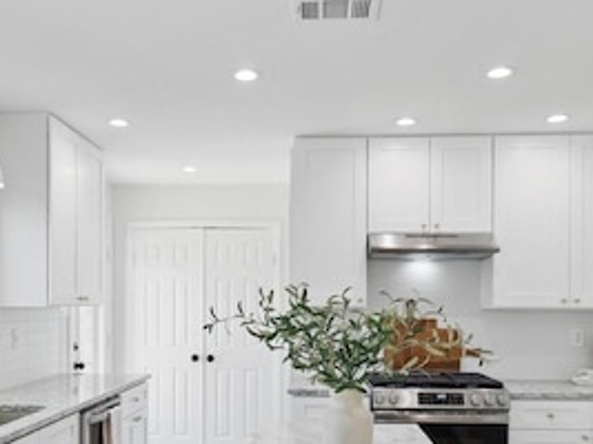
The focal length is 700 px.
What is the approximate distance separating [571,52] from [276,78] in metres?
1.33

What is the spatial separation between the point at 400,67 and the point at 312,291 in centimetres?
175

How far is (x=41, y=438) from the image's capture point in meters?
2.91

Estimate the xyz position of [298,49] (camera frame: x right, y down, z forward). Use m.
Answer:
(0.00, -0.72, 3.10)

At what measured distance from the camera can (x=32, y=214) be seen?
13.0ft

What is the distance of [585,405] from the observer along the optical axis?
395 cm

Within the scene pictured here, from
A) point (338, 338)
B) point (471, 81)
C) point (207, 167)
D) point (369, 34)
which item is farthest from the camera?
point (207, 167)

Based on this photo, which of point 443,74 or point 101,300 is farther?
point 101,300

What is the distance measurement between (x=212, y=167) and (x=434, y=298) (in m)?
2.05

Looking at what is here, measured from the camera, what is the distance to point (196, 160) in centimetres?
537

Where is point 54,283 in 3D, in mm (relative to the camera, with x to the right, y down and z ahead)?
(-1418, 363, 4010)

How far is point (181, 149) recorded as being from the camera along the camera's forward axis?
4.99 meters

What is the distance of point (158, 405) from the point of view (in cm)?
592

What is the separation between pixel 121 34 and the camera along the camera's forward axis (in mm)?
2914

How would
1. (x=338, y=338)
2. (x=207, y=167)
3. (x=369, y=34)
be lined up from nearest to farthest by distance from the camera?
1. (x=338, y=338)
2. (x=369, y=34)
3. (x=207, y=167)

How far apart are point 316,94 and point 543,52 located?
1.12 m

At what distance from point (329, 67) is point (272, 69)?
0.88 ft

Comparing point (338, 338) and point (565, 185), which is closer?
point (338, 338)

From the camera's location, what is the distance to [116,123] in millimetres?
4320

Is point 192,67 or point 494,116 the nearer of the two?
point 192,67

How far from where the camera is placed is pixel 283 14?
107 inches

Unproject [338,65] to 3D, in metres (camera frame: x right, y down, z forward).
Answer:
(0.19, -0.70, 3.29)

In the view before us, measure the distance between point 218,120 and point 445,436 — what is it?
2284mm
